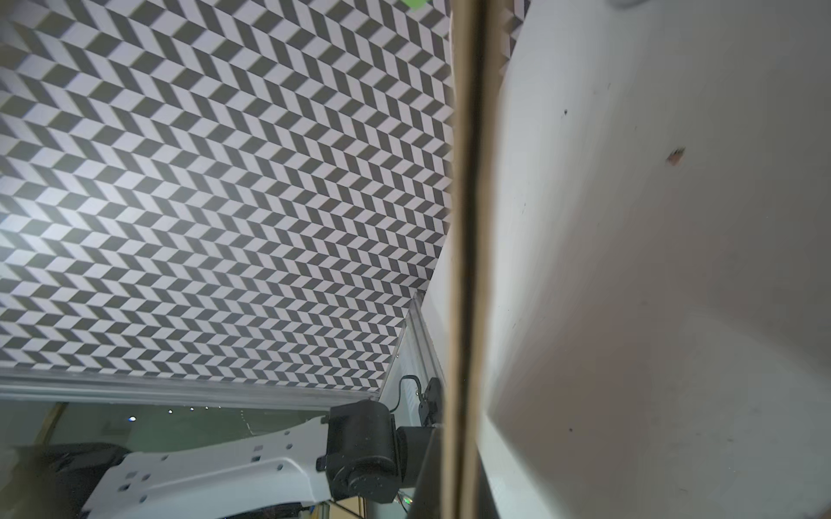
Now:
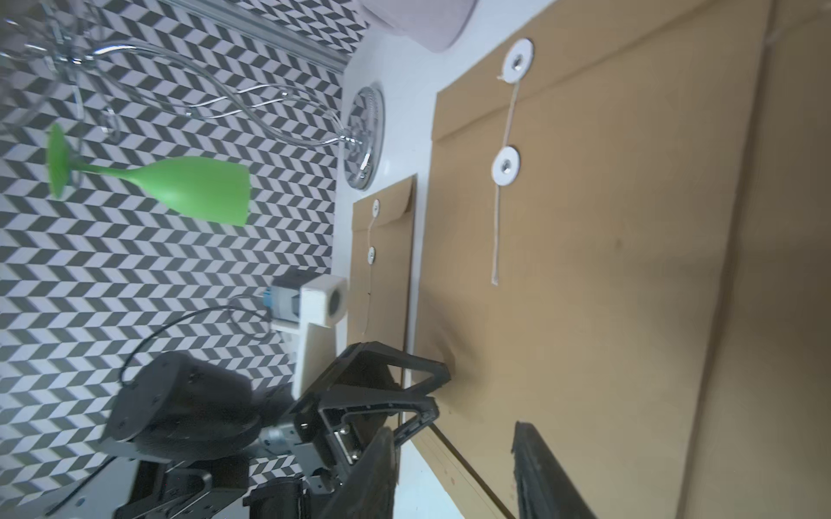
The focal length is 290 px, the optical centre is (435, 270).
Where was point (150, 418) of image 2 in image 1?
moved
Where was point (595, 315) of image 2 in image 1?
out of view
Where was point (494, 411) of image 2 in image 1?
out of view
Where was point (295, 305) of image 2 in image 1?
moved
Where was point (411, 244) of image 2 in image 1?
out of view
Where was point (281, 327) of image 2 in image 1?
moved
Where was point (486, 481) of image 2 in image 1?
out of view
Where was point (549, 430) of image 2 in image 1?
out of view
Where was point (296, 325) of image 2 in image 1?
moved
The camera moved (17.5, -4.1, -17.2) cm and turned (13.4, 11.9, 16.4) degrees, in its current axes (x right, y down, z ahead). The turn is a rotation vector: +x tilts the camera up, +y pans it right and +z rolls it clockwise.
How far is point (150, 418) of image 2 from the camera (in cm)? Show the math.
Same point in image 1: it moved, so can't triangulate
Depth ≈ 17.4 cm
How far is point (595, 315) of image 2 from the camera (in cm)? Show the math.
Same point in image 1: out of view, so can't triangulate
Depth ≈ 14.5 cm
